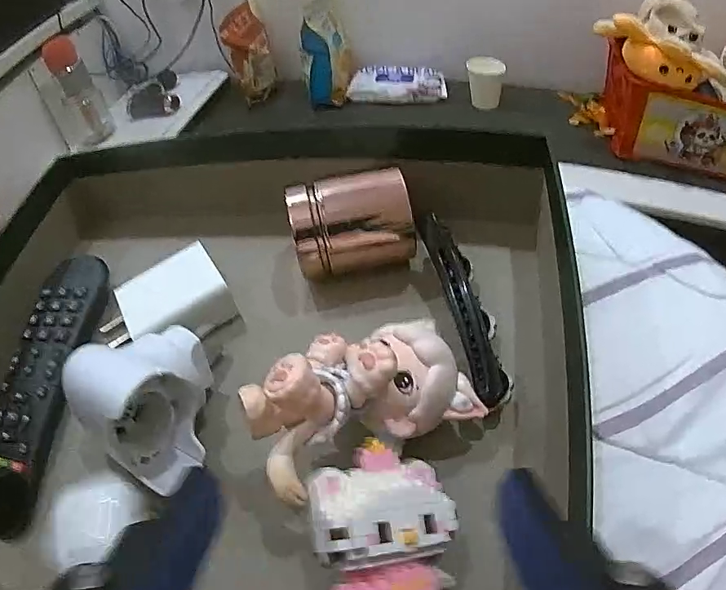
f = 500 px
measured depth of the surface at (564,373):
0.156 m
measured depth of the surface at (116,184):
0.271 m
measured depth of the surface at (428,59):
0.993 m
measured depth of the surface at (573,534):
0.083 m
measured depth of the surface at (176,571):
0.081 m
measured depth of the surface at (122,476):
0.186 m
